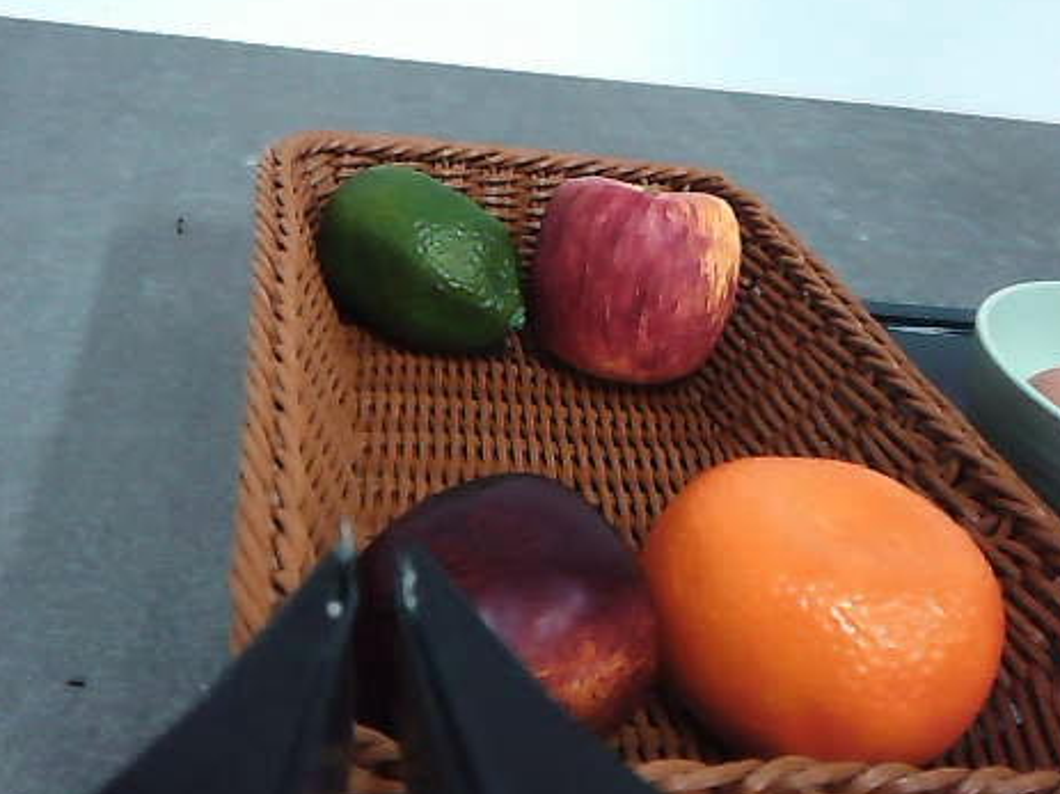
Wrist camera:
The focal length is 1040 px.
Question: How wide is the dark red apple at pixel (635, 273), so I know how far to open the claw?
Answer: About 67mm

